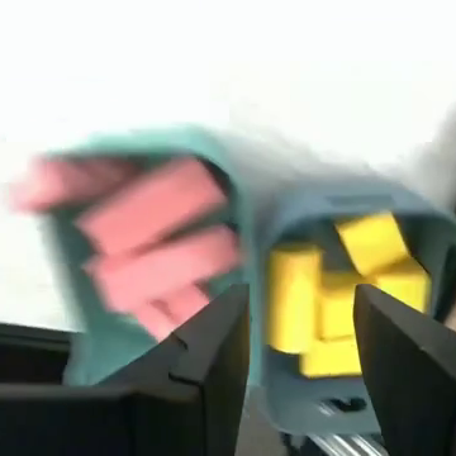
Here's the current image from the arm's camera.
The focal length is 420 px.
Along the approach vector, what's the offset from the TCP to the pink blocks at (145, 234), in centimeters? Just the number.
11.0

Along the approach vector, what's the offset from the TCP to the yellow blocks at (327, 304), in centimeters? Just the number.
9.8

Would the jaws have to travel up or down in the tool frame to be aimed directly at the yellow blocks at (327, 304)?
down

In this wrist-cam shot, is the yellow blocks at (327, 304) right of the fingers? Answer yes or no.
yes

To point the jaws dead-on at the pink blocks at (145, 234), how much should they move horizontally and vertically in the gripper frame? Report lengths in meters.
left: 0.077 / down: 0.025

